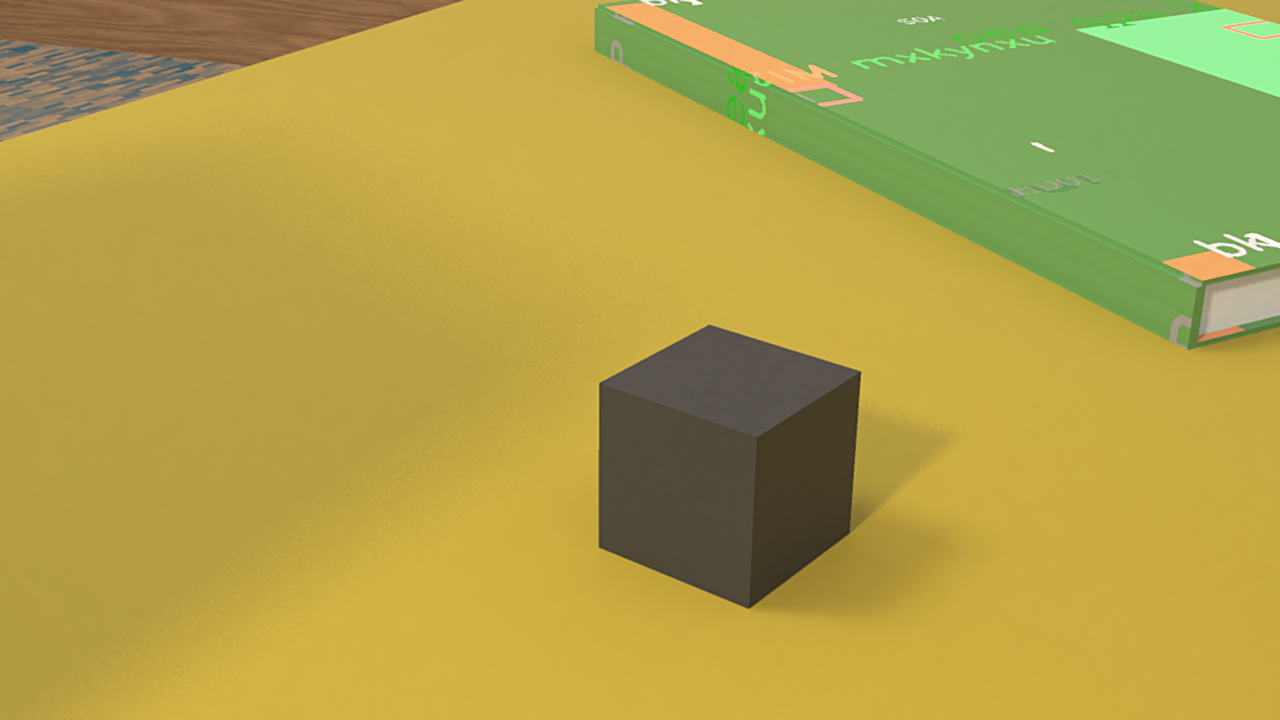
Estimate the distance from the camera to the block at x=727, y=462. [cm] Round it. Just the number.
21
Estimate the distance that separates the spot at pixel x=1015, y=147 and the spot at pixel x=861, y=420. [cm] Round it. Just the number.
10
Is the spot at pixel x=660, y=354 at a shallower depth than the spot at pixel x=1206, y=63? Answer yes or no.
yes
How far does the camera sit from the spot at pixel x=273, y=220 in cm? Round it. Just the number.
33
What is the distance between the camera and the spot at pixel x=730, y=710 in cm? Round it. Just the number.
19
How far does the camera sit from the spot at pixel x=1015, y=147 in cm? Round it. Just the number.
34
Please tell me the depth of the spot at pixel x=265, y=149 as seen from the camera. [cm] Round it. Just the number.
37
Quick check: how far is the block at x=727, y=462 from the spot at pixel x=265, y=149 in cm? Round it. Just the number.
19
